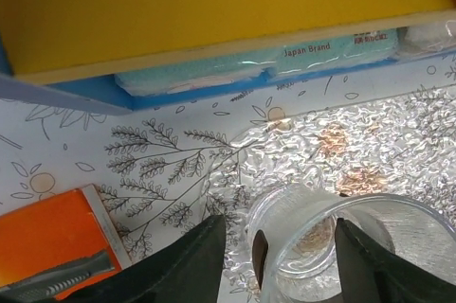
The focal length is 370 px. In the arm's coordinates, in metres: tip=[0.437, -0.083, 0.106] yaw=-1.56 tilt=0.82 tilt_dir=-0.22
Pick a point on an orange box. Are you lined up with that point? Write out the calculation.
Orange box: pixel (49, 245)
Going straight down, the gripper lands at: (249, 198)
Error right in the picture ≈ -0.108 m
Error up in the picture ≈ -0.020 m
Picture right, in the arm's axes = (cos(yaw), sin(yaw)) = (cos(-1.56), sin(-1.56)) = (0.011, -1.000)
Picture up, in the arm's axes = (-sin(yaw), cos(yaw)) = (1.000, 0.011)
Move = error right × picture right + error up × picture up = -0.108 × (0.011, -1.000) + (-0.020) × (1.000, 0.011) = (-0.021, 0.108) m
Goal = tip + move = (0.437, -0.083) + (-0.021, 0.108) = (0.416, 0.025) m
Distance to move = √((-0.021)² + 0.108²) = 0.110 m
Lined up (within 0.02 m)? 0.110 ≥ 0.02, so no
